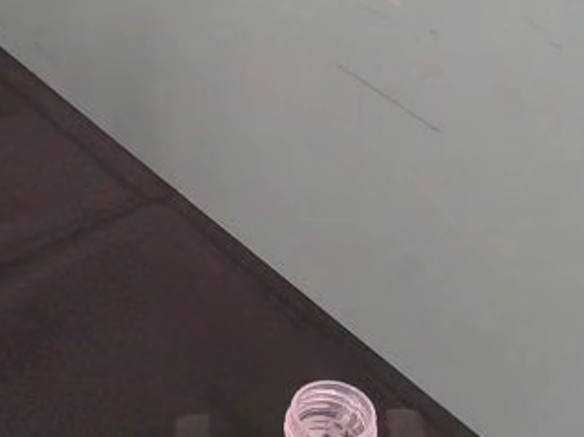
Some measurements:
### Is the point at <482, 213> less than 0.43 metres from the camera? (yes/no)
no

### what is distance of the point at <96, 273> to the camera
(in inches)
12.5

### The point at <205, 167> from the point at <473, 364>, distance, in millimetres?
368

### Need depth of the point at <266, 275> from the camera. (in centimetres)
37.0

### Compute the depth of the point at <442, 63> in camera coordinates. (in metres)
0.667

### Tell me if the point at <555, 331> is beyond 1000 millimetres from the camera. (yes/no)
no

